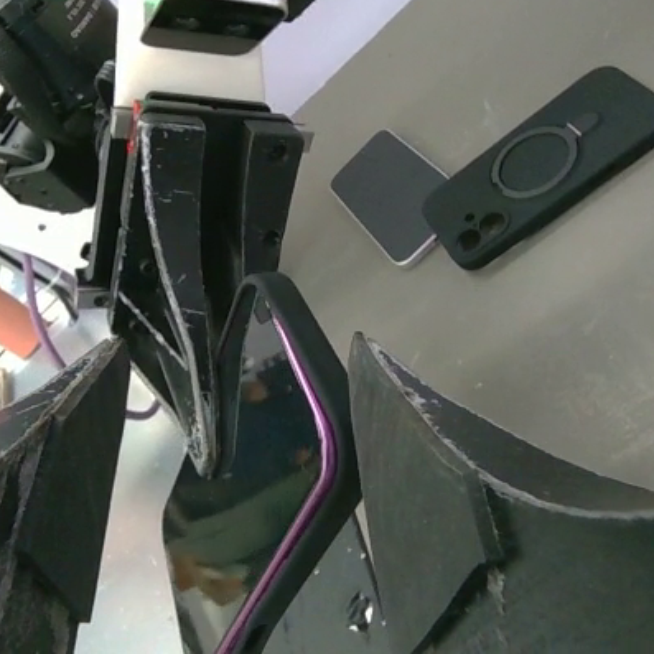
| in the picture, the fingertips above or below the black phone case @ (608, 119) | below |
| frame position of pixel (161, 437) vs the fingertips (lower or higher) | lower |
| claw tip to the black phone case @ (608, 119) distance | 34 cm |
